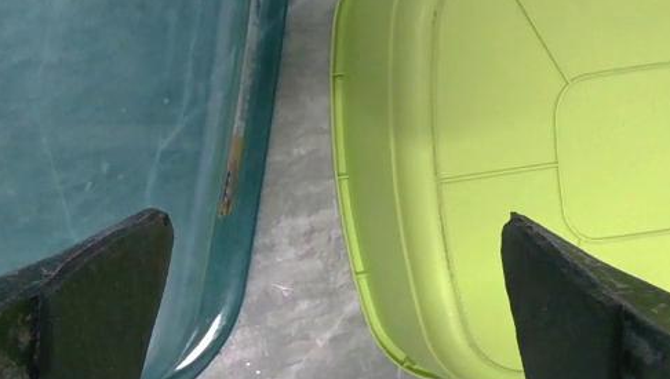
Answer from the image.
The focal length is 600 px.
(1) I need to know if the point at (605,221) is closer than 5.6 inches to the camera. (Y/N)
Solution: N
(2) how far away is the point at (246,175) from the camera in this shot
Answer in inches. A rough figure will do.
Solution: About 14 inches.
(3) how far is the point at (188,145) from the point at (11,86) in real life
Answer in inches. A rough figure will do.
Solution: ~4 inches
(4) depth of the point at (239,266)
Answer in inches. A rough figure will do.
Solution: It's roughly 14 inches from the lens.
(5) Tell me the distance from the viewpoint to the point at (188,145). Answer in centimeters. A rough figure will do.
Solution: Roughly 34 centimeters from the viewpoint.
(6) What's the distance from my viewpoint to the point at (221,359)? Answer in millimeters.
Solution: 353 millimeters.
